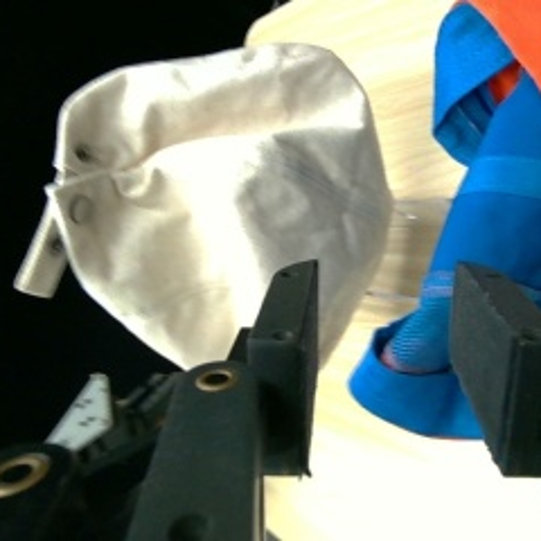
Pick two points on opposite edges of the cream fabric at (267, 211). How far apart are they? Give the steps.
Real size: about 17.2 cm
Edge pixels: (55, 154), (383, 243)
Apparent size = sqrt((383 - 55)^2 + (243 - 154)^2) = 340 px
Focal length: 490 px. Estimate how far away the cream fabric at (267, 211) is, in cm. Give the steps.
Distance from the camera = focal length * real size / apparent size = 490 * 17.2 / 340 = 24.8 cm
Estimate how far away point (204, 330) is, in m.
0.26
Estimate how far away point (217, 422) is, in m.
0.06
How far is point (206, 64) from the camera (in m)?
0.24
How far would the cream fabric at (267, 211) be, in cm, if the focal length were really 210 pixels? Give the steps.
Distance from the camera = focal length * real size / apparent size = 210 * 17.2 / 340 = 10.6 cm
